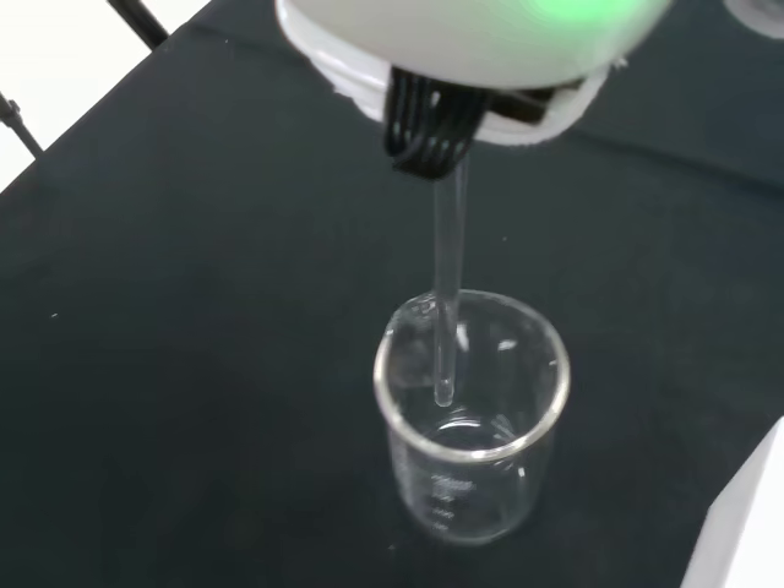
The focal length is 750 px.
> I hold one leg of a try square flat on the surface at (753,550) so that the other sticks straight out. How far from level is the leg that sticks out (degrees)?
roughly 87°
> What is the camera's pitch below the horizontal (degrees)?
roughly 54°
